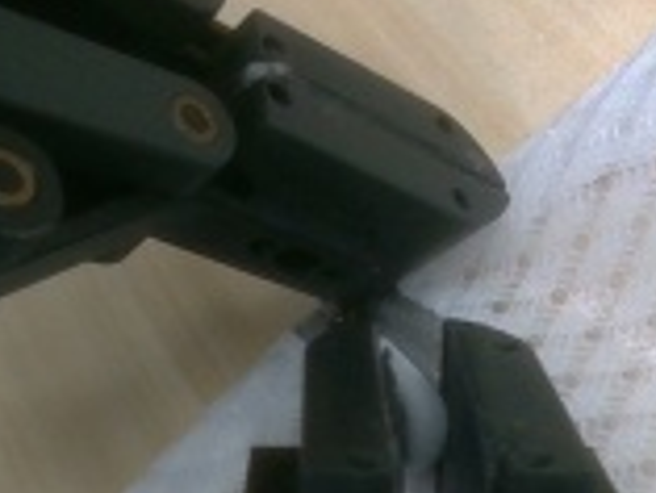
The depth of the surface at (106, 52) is 0.071 metres.
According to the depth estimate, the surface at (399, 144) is 0.103 metres from the camera.
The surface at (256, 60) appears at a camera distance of 0.091 metres.
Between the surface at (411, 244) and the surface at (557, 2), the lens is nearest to the surface at (411, 244).
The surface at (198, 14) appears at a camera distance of 0.081 metres.
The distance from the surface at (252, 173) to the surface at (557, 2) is 0.066 metres.
